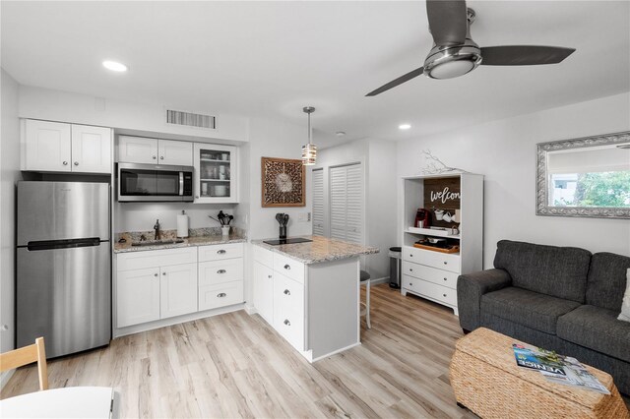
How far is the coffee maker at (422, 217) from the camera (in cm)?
435.5
